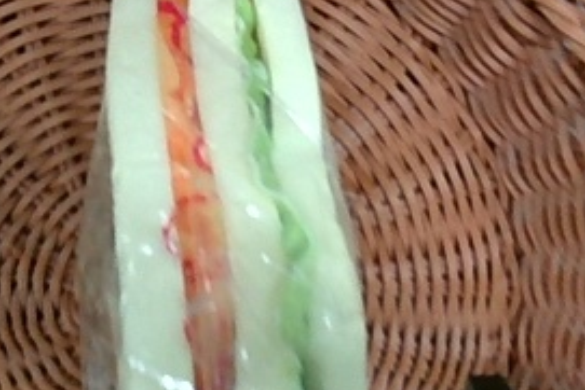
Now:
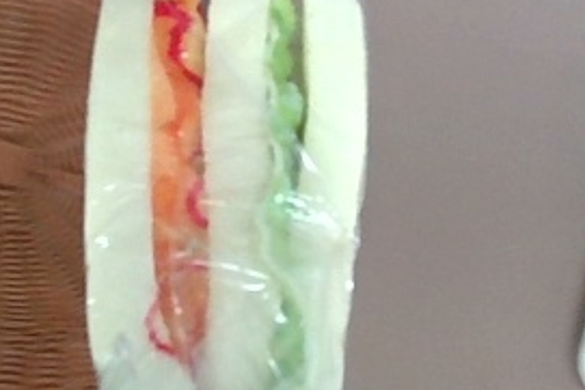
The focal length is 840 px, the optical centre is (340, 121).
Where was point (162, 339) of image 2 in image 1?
moved
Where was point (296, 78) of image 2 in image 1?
moved
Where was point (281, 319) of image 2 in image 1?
moved
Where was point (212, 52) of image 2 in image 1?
moved
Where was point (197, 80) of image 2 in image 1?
moved
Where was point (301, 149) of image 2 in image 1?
moved
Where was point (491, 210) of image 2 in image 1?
out of view
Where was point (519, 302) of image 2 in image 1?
out of view
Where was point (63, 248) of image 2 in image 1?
out of view
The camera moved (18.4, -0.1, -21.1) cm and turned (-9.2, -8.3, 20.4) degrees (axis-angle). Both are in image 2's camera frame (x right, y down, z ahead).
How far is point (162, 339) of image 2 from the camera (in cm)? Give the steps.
In image 1: it moved, so can't triangulate
Depth ≈ 10.8 cm
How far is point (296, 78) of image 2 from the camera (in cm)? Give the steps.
In image 1: it moved, so can't triangulate
Depth ≈ 12.4 cm
